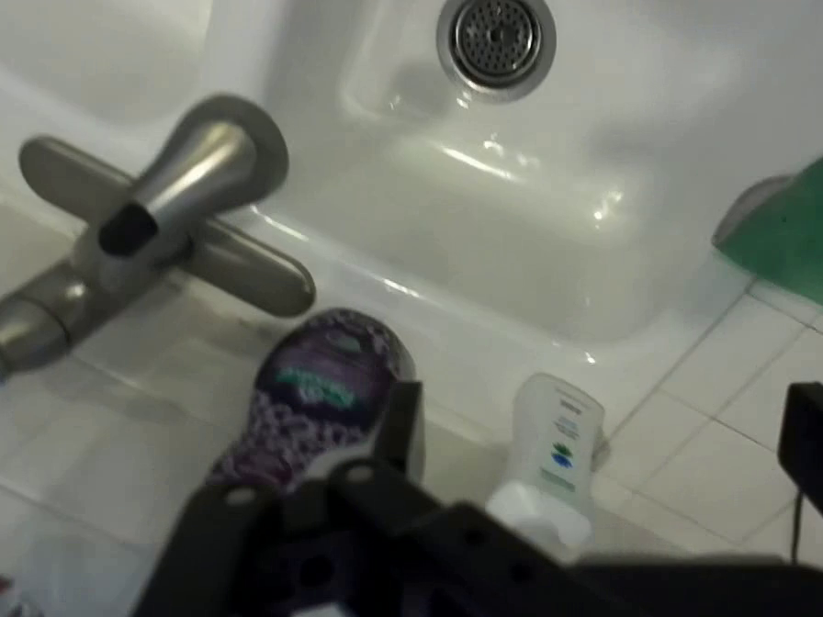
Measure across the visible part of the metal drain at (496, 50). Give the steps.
True size ≈ 10.9 cm
Edges: (438, 50), (553, 50)
Apparent size = 553 - 438 = 115 px
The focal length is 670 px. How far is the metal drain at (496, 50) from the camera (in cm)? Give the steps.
Depth = focal length * true size / apparent size = 670 * 10.9 / 115 = 63.5 cm
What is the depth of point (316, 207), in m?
0.557
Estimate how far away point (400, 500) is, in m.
0.108
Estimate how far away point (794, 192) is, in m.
0.429
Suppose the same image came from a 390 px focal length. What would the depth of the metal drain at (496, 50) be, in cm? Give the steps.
Depth = focal length * true size / apparent size = 390 * 10.9 / 115 = 37.0 cm
